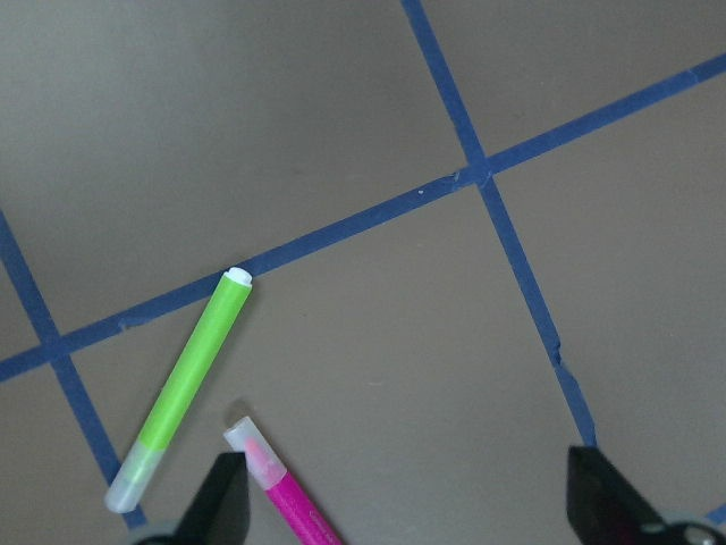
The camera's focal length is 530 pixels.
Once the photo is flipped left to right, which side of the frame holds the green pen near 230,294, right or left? right
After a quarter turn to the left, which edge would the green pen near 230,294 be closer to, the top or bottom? bottom
